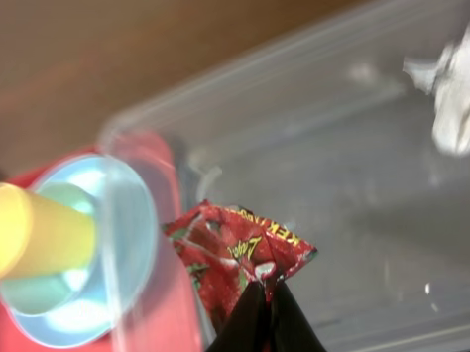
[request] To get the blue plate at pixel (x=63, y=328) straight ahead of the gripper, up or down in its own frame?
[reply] Down.
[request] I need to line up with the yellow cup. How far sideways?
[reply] Left: 18.2 cm.
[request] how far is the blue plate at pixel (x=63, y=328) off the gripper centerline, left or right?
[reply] Left: 19.2 cm.
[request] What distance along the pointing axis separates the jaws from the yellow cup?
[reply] Approx. 12.5 cm.
